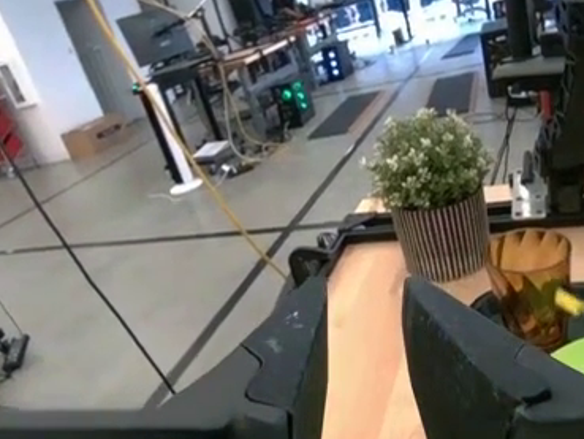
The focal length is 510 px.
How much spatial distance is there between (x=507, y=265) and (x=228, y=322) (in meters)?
2.070

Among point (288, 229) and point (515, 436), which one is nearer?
point (515, 436)

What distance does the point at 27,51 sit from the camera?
641.6cm

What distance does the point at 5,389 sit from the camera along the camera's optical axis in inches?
100.77

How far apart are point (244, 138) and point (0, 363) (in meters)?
3.099

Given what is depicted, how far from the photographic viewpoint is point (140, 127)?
23.187 ft

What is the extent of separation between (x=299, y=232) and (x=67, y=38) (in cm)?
509.2

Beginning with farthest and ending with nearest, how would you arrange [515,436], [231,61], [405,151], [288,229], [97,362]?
[231,61] → [288,229] → [97,362] → [405,151] → [515,436]

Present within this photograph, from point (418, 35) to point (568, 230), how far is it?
591.5 cm

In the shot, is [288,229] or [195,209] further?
[195,209]

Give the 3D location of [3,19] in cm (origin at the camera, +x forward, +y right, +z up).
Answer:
(621.1, -338.5, 235.6)

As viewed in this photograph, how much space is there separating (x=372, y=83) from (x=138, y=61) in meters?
2.705

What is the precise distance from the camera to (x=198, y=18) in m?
4.848

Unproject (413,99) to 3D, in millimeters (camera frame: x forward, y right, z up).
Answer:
(5021, 1220, 1199)

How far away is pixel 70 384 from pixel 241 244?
1.275m

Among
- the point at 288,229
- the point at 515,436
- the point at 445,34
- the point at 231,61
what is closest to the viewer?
the point at 515,436

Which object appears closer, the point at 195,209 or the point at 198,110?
the point at 195,209

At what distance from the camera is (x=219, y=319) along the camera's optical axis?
2.567 meters

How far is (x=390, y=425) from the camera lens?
53.3 centimetres

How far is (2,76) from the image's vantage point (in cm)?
662.4

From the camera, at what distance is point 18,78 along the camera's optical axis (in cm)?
657.5

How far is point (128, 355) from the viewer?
8.237 feet

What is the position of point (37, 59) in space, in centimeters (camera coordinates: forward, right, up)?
(650.3, -313.8, 198.0)
